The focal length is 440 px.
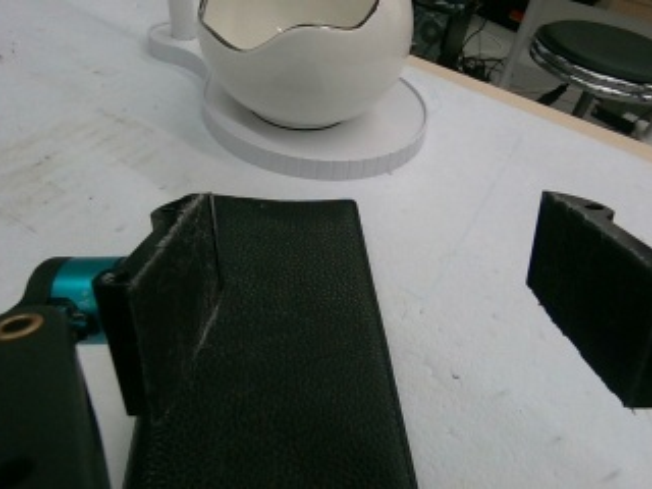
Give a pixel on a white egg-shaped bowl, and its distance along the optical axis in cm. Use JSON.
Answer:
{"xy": [300, 62], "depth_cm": 23.4}

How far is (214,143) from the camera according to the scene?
0.30 metres

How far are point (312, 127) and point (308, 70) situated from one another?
2.06 inches

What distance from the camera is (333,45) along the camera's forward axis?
0.750 feet

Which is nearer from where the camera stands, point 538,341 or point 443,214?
point 538,341

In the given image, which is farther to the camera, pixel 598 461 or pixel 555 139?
pixel 555 139

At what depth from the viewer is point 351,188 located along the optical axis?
0.28 meters

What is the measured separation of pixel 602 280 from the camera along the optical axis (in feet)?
0.28

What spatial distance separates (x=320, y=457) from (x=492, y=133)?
0.951 ft

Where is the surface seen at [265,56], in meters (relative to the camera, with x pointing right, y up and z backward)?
(-0.032, 0.100, -0.234)

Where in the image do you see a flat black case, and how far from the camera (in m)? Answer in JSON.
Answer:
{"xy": [286, 337], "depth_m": 0.183}

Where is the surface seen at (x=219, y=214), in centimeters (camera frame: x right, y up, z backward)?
(-5.5, 1.5, -23.2)

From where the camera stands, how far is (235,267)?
0.681ft

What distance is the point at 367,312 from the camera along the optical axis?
0.20 metres

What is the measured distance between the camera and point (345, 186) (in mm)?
281

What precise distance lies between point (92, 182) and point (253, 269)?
0.12 m

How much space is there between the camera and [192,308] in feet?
0.31

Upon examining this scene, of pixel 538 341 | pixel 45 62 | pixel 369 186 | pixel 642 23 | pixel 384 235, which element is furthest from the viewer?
pixel 642 23

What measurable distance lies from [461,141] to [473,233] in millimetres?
104
